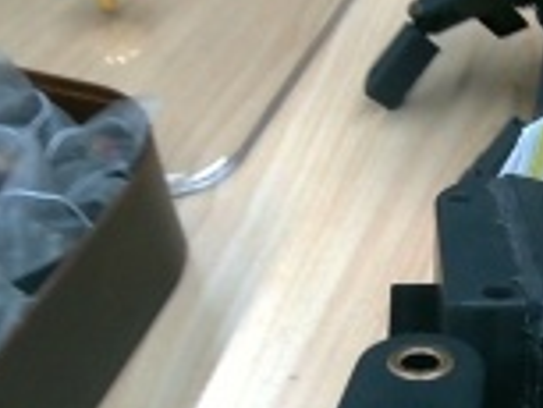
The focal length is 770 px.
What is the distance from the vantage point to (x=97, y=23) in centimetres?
47.2

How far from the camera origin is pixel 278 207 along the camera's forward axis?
1.155 ft

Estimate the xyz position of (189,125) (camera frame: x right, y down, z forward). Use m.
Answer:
(-0.037, -0.037, 0.399)

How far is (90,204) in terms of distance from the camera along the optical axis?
0.921 feet

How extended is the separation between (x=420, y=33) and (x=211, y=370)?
0.186 metres

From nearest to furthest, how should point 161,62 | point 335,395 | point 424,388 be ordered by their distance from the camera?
1. point 424,388
2. point 335,395
3. point 161,62

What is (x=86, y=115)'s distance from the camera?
32.5 cm

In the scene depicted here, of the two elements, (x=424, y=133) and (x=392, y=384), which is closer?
(x=392, y=384)

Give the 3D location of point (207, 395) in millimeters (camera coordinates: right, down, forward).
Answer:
(-22, 70, 289)

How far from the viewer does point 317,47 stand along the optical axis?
435 mm

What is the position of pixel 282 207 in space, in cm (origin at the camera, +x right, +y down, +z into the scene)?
(0.6, 0.2, 35.2)

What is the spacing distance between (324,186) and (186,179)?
63mm

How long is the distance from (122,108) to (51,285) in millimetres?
80

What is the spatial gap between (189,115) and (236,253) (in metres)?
0.098

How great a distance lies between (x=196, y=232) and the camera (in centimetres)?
34.8

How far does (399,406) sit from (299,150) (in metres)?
0.310

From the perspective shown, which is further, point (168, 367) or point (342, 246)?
point (342, 246)

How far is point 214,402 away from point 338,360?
0.155 ft

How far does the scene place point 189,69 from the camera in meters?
0.433

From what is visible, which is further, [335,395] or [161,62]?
[161,62]

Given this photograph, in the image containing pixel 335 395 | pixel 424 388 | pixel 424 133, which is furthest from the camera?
pixel 424 133

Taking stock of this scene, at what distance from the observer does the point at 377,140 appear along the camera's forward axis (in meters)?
0.376

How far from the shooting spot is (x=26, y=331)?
0.248 metres
